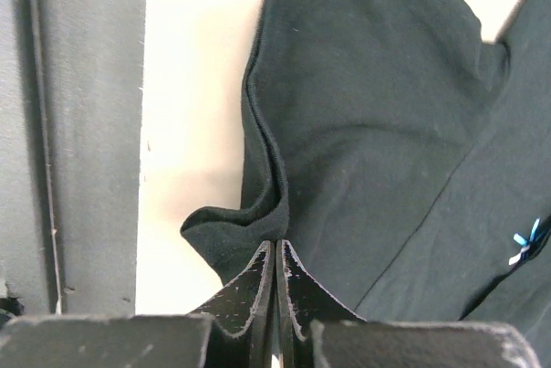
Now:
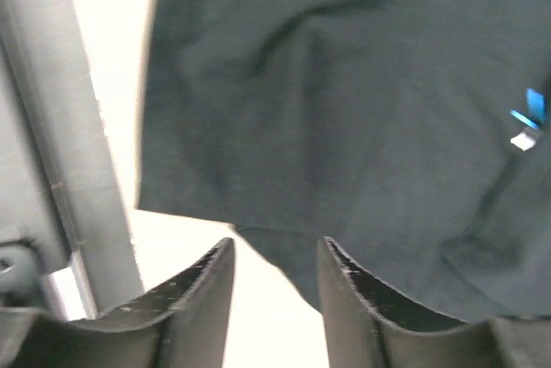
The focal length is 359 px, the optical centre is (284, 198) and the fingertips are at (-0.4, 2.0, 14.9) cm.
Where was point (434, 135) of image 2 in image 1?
[446, 249]
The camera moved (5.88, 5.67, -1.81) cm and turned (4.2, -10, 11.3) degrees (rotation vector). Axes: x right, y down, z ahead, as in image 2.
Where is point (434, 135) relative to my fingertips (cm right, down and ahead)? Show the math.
Match in image 1: (446, 249)
Lens distortion: small
Corrected for the turn = (446, 249) rotated by (-4.2, 10, -11.3) degrees = (542, 240)
Parallax in x = 542 − 434 = 108 px
Pixels from centre = 542 − 284 = 258 px
Depth = (focal length × move right − pixels from centre × move ahead) / parallax = (359 × 5.88 − 258 × (-1.81)) / 108 = (2110.92 − (-466.98)) / 108 = 2577.9 / 108 = 23.9 cm
Right of the camera = (x − centre x) × depth / focal length = (434 − 284) × 23.9 / 359 = 10.0 cm
Down from the camera = (y − centre y) × depth / focal length = (135 − 198) × 23.9 / 359 = -4.2 cm
From the fingertips = (right, down, depth) − fingertips = (10.0, -4.2, 23.9) − (-0.4, 2.0, 14.9) = (10.4, -6.2, 9.0) cm
Between the fingers? no
